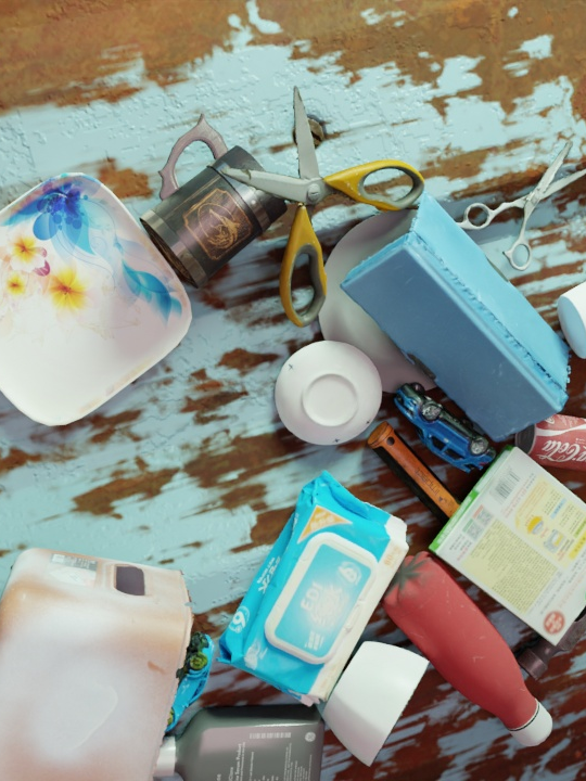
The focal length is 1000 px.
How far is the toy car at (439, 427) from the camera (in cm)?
97.2
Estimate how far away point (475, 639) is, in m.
0.968
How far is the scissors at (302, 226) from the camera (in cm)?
89.4
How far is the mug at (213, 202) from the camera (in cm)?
88.1
